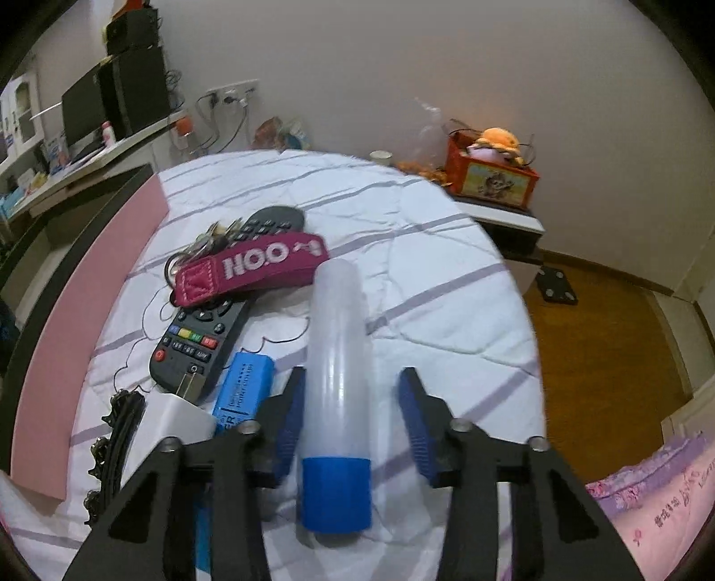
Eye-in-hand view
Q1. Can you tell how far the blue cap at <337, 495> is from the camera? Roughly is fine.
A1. about 0.07 m

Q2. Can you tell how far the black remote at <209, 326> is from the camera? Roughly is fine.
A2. about 0.13 m

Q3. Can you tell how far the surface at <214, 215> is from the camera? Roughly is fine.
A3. about 0.22 m

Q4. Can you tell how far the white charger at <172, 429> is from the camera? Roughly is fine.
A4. about 0.07 m

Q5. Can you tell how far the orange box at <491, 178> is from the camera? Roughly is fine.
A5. about 0.80 m

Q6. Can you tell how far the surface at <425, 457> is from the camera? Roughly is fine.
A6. about 0.07 m

